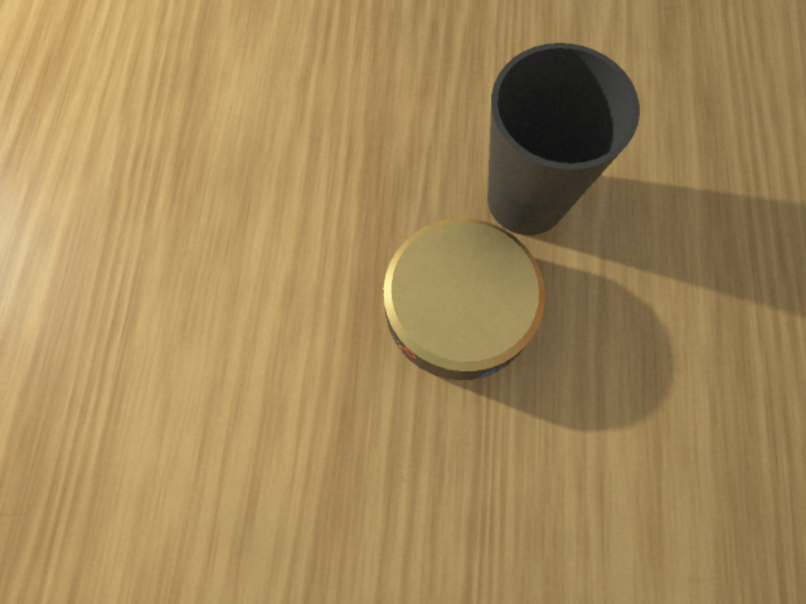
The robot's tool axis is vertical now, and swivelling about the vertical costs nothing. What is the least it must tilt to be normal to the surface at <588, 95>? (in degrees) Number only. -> 84
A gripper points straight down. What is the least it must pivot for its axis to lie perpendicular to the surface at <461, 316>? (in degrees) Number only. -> 0
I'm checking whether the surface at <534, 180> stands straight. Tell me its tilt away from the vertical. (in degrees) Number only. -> 6
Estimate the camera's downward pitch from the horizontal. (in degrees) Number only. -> 72
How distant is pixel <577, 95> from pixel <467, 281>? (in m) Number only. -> 0.11
